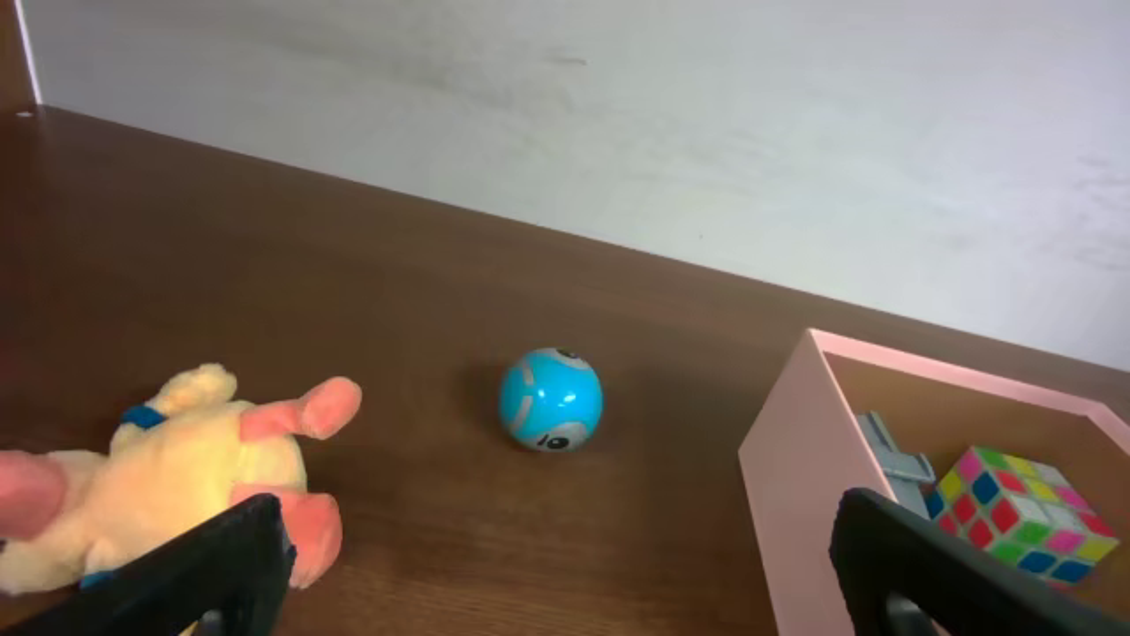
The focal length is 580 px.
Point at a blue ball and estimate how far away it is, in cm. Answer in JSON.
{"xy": [551, 405], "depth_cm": 31.0}
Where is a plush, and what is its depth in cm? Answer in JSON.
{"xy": [96, 506], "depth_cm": 20.3}
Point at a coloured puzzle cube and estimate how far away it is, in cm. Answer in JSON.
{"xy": [1001, 502], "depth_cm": 31.9}
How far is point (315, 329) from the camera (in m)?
0.389
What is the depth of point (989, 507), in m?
0.326
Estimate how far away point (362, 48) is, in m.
0.539
